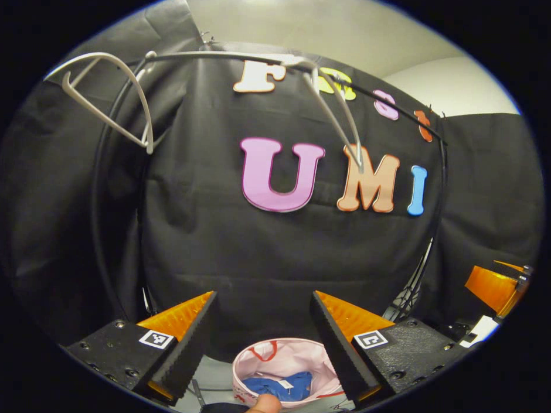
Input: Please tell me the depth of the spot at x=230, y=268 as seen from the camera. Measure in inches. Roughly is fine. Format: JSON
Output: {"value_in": 25}
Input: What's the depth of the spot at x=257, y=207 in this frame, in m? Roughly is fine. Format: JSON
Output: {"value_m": 0.66}
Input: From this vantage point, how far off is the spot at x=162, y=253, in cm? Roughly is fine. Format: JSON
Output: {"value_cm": 56}
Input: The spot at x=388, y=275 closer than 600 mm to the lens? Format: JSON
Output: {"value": false}
